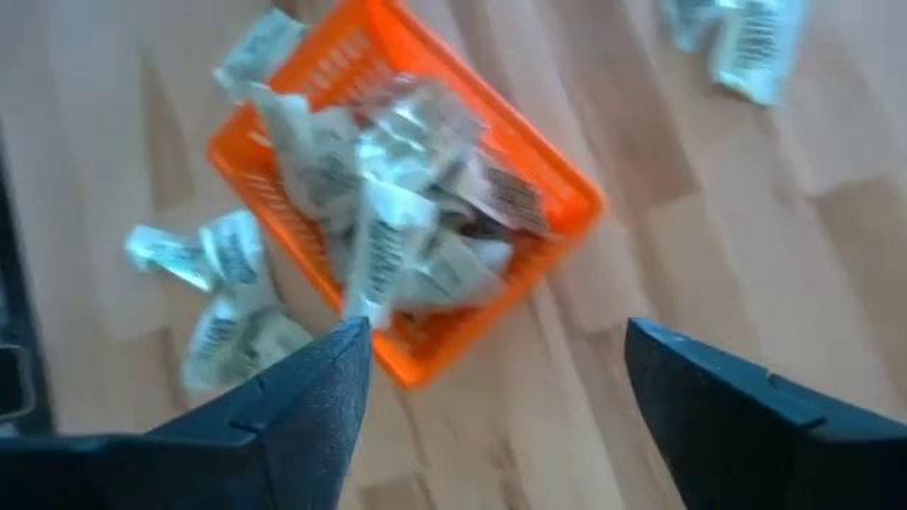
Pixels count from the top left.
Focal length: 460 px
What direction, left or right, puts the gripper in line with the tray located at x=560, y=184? Right.
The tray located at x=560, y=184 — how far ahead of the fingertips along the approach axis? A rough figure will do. 10 cm.
